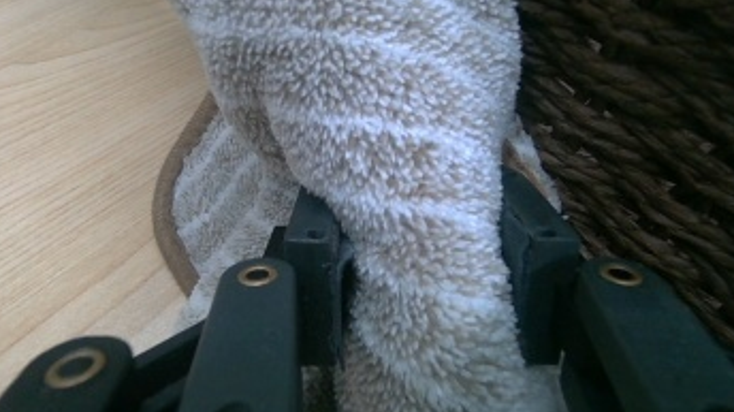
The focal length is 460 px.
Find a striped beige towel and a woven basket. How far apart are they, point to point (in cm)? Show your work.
Striped beige towel: pixel (378, 133), depth ≈ 8.2 cm
Woven basket: pixel (679, 112), depth ≈ 9.9 cm
Offset across the image ≈ 6.6 cm
Depth offset = 9.9 - 8.2 = 1.7 cm
Distance = sqrt(offset across the image^2 + depth offset^2) = sqrt(6.6^2 + 1.7^2) = 6.8 cm
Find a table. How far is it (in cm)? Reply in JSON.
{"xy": [18, 112], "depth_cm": 17.2}
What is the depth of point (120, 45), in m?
0.193
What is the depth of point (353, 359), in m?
0.083
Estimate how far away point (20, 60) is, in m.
0.186
